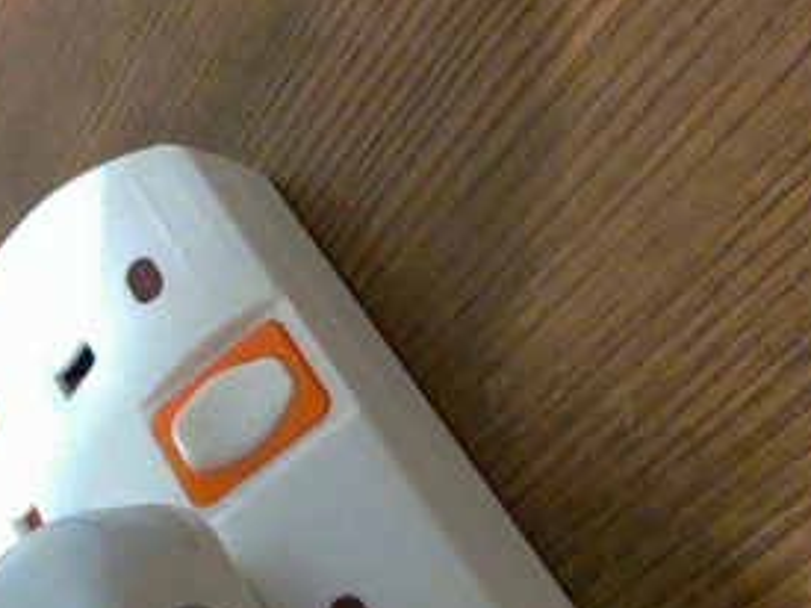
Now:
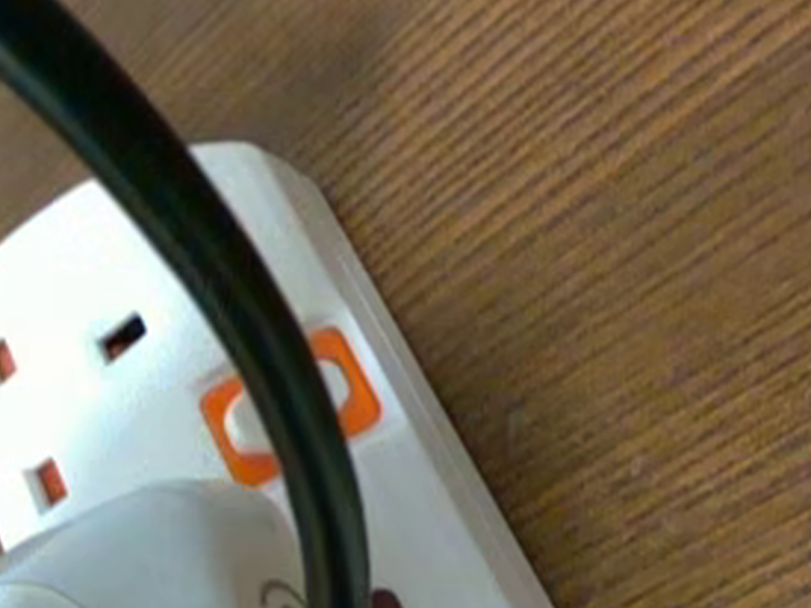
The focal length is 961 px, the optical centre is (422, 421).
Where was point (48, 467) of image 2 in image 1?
[33, 515]
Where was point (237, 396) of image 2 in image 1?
[179, 411]
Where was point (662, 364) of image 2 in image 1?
[640, 292]
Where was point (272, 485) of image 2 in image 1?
[226, 501]
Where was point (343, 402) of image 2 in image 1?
[286, 401]
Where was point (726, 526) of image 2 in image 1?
[740, 468]
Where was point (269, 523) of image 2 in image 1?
[193, 544]
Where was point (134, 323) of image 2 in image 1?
[84, 352]
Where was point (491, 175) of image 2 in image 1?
[430, 120]
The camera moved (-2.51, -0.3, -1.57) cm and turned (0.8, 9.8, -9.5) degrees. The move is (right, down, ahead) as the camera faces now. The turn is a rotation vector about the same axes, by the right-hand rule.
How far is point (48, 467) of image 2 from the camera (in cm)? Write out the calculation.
Same point in image 1: (33, 515)
Lens distortion: small
With the camera's turn undone = (33, 515) rotated by (-0.8, -9.8, 9.5) degrees = (-187, 452)
Shift in x = -187 − 48 = -235 px
Pixels from centre = -187 − 422 = -609 px
Depth = (focal length × move right − pixels from centre × move ahead) / shift = (961 × (-2.51) − (-609) × (-1.57)) / (-235) = (-2412.11 − 956.13) / (-235) = -3368.24 / (-235) = 14.3 cm
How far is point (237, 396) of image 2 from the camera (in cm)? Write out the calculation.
Same point in image 1: (179, 411)
Lens distortion: small
With the camera's turn undone = (179, 411) rotated by (-0.8, -9.8, 9.5) degrees = (0, 368)
Shift in x = 0 − 237 = -237 px
Pixels from centre = 0 − 422 = -422 px
Depth = (focal length × move right − pixels from centre × move ahead) / shift = (961 × (-2.51) − (-422) × (-1.57)) / (-237) = (-2412.11 − 662.54) / (-237) = -3074.65 / (-237) = 13.0 cm
